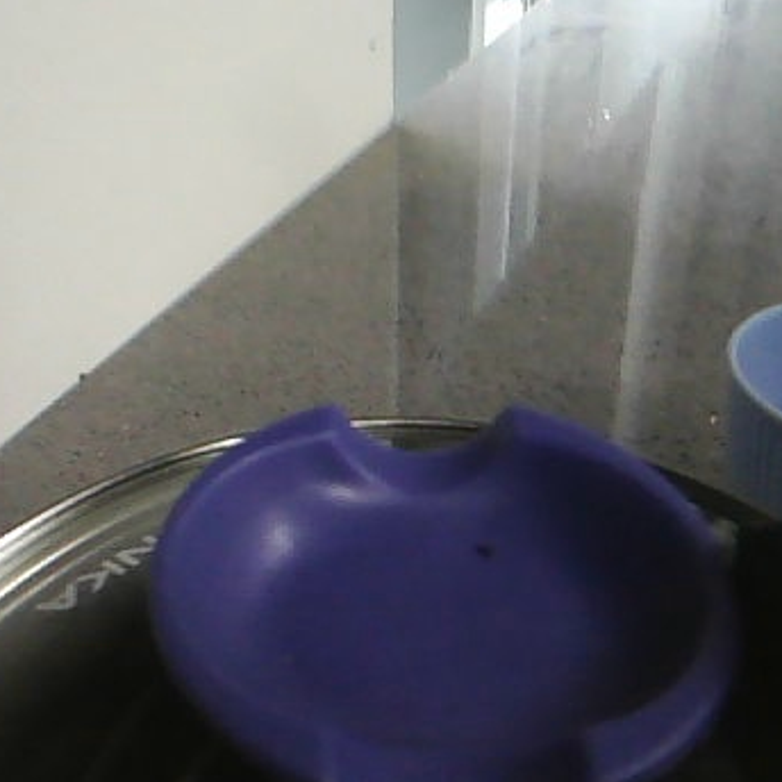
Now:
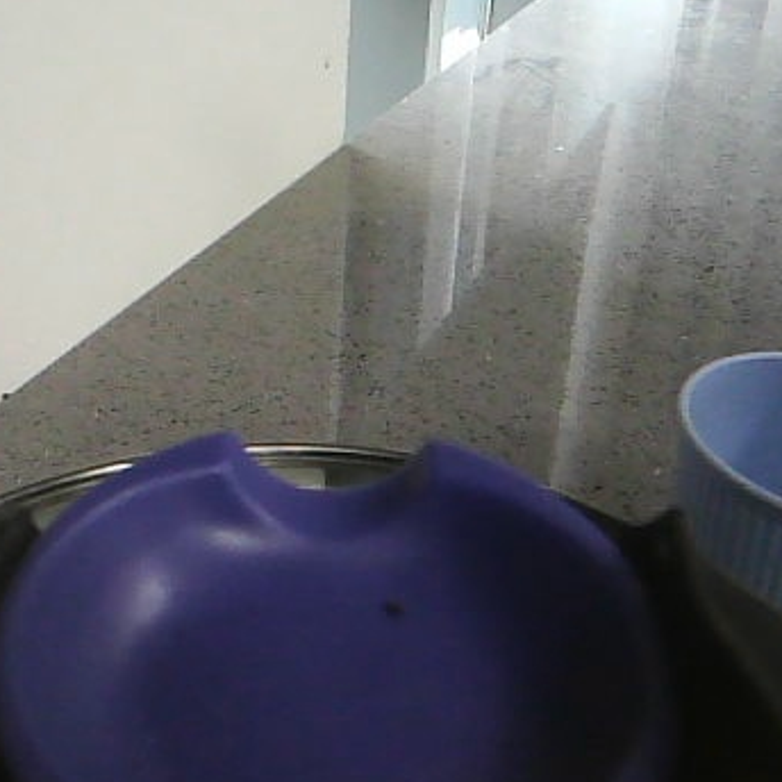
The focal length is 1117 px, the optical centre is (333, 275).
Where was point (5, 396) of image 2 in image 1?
[82, 376]
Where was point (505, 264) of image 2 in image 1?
[556, 229]
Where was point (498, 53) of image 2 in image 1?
[543, 24]
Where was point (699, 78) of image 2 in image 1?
[746, 36]
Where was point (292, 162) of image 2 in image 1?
[342, 141]
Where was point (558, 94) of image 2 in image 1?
[604, 61]
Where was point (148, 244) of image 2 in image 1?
[209, 226]
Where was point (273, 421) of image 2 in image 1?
[338, 388]
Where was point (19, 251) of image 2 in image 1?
[88, 238]
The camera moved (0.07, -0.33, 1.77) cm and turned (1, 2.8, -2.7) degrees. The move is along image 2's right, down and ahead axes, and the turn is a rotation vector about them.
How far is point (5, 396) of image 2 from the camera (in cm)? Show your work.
Match in image 1: (82, 376)
Lens distortion: small
Without the rotation = (82, 376) rotated by (-1, -2.8, 2.7) degrees = (18, 384)
Parallax in x = 18 − 5 = 13 px
Pixels from centre = 18 − 333 = -315 px
Depth = (focal length × move right − pixels from centre × move ahead) / parallax = (1117 × 0.07 − (-315) × 1.77) / 13 = (78.19 − (-557.55)) / 13 = 635.74 / 13 = 48.9 cm
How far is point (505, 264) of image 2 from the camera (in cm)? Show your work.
Match in image 1: (556, 229)
Lens distortion: small
Without the rotation = (556, 229) rotated by (-1, -2.8, 2.7) degrees = (501, 258)
Parallax in y = 258 − 264 = -6 px, too small to triangulate
Estimated depth ≈ 62.1 cm
